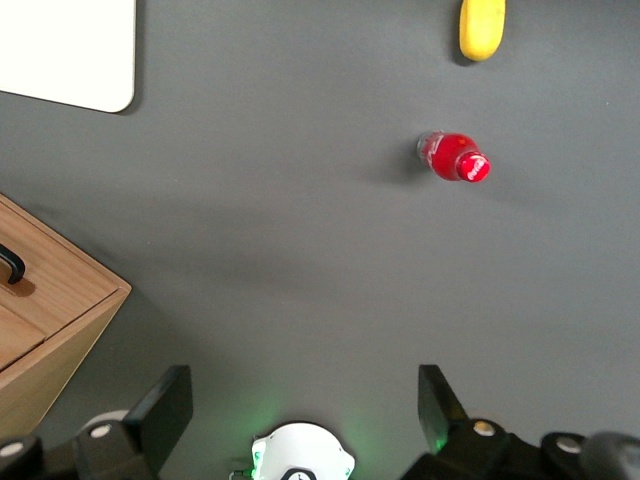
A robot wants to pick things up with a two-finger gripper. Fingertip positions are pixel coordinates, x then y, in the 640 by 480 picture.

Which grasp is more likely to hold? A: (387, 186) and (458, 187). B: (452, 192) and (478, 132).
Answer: B

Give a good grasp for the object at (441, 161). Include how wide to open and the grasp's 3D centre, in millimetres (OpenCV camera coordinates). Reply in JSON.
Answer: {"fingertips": [[446, 186], [474, 134]], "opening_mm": 55, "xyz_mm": [132, -78, 375]}

